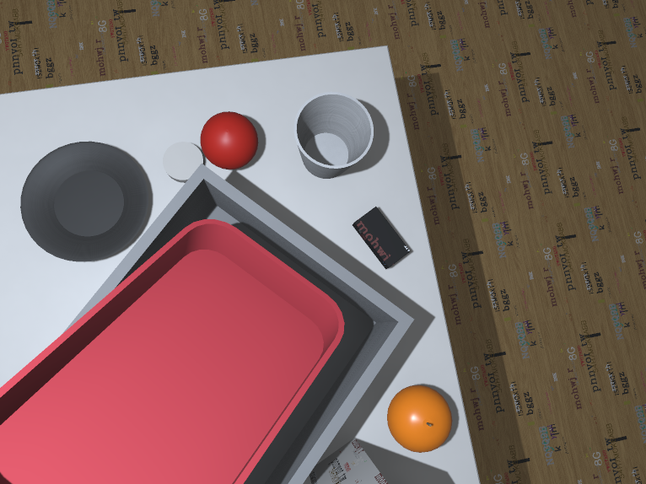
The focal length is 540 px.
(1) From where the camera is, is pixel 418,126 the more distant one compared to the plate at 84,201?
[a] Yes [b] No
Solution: a
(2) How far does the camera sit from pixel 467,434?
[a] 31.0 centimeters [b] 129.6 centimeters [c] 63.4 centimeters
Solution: c
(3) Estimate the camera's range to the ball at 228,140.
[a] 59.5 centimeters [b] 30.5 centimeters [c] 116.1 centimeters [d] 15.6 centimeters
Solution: a
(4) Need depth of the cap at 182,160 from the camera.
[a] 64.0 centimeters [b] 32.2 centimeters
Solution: a
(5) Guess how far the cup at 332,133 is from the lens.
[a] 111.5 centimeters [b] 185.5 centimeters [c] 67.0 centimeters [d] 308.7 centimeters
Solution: c
